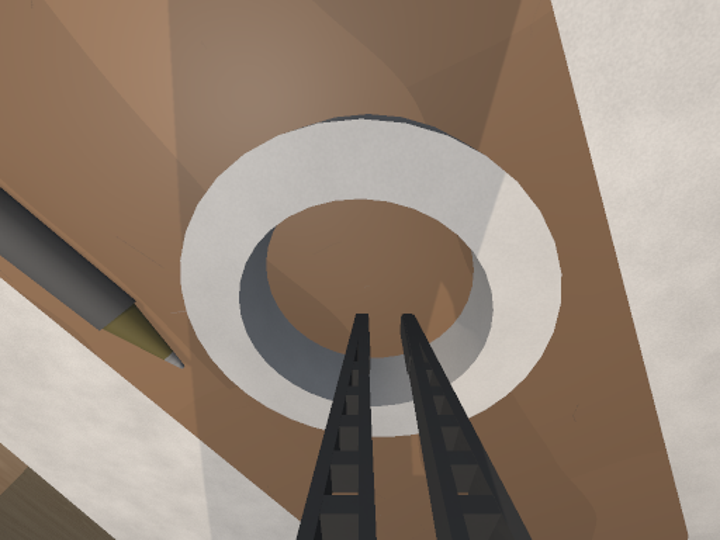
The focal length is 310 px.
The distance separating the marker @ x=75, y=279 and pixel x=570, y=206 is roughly seventeen centimetres.
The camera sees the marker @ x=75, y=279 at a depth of eleven centimetres.
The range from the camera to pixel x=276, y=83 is nine centimetres.
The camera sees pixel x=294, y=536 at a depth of twenty-three centimetres.
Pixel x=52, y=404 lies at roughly seventeen centimetres from the camera.
